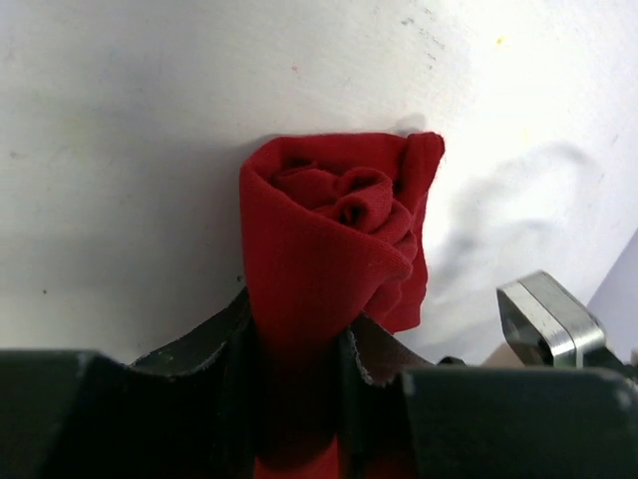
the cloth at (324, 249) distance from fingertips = 4.8 cm.
